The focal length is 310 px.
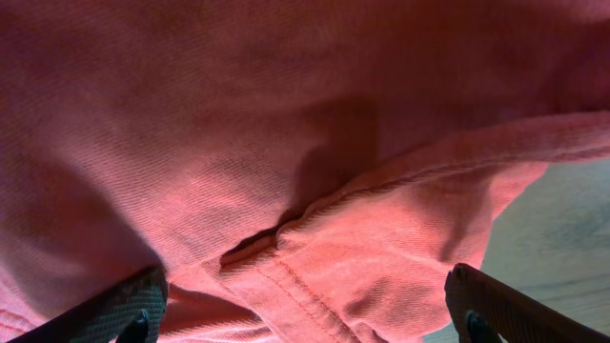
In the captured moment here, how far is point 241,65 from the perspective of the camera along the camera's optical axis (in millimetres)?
68

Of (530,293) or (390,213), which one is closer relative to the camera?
(390,213)

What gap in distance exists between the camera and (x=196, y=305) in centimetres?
10.5

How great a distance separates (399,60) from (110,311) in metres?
0.087

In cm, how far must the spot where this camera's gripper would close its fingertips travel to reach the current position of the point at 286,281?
0.6

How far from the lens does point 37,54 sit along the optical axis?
0.063 metres

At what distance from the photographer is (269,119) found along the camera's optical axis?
0.249ft

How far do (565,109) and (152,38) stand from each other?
0.103 m

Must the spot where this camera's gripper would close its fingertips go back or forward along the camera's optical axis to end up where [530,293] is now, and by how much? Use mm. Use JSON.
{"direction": "forward", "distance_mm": 48}

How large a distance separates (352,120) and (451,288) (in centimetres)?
6.0

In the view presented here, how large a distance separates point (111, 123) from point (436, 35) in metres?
0.077

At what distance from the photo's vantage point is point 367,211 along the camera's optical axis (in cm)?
8.7

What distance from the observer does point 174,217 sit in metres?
0.084

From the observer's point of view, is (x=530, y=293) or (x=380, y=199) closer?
(x=380, y=199)

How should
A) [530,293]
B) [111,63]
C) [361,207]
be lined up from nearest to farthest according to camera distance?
[111,63] → [361,207] → [530,293]

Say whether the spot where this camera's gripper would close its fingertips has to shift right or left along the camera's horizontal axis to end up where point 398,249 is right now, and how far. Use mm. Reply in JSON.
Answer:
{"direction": "right", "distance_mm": 30}

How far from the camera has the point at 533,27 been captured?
0.072 meters

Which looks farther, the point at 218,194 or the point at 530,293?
the point at 530,293

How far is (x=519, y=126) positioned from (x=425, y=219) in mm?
34

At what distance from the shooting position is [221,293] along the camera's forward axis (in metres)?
0.102

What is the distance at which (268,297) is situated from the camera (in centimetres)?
10.0

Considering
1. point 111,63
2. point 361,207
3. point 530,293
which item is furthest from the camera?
point 530,293

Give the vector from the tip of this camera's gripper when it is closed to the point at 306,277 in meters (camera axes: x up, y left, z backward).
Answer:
(-0.001, -0.001, -0.006)

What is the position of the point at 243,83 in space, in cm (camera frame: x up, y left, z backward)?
(2.0, 1.4, -7.0)

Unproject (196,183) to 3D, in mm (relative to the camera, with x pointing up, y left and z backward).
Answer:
(-3, 28, -79)

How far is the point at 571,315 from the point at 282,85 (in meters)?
0.192

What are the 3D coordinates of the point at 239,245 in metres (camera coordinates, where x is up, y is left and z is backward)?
(-0.021, 0.020, -0.091)
